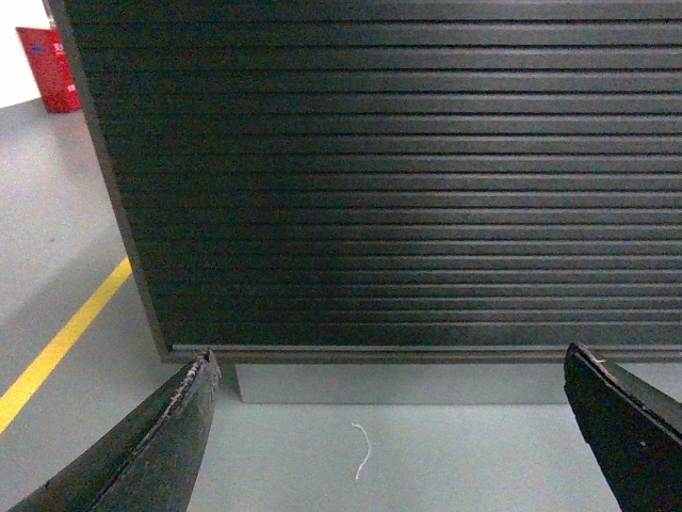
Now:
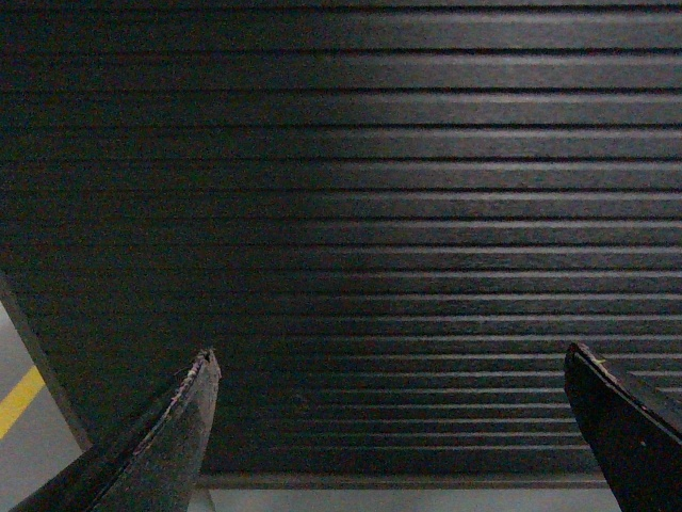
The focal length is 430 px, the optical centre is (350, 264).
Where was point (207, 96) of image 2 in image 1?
[267, 80]
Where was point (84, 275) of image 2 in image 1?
[176, 205]
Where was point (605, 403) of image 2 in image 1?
on the gripper
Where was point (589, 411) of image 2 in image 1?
on the gripper
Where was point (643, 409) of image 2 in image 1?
on the gripper
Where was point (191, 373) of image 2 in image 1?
on the gripper
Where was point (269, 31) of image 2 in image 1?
[308, 40]
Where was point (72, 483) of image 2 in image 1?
on the gripper
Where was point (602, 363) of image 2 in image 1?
on the gripper
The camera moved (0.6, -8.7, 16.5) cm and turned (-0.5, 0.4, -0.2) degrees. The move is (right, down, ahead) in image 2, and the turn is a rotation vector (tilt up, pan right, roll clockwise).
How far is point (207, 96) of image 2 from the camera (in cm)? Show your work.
Same point in image 1: (267, 80)
Lens distortion: small
With the camera's turn undone = (267, 80) rotated by (0.5, -0.4, 0.2) degrees = (264, 75)
Shift in x = 264 − 207 = 57 px
Pixels from centre = 264 − 350 = -86 px
Depth = (focal length × move right − pixels from centre × move ahead) ÷ shift = (430 × 0.6 − (-86) × 16.5) ÷ 57 = (258 − (-1419)) ÷ 57 = 1677 ÷ 57 = 29.4 cm
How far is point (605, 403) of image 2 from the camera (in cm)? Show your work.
Same point in image 1: it moves with the camera, so can't triangulate
Depth ≈ 8.3 cm
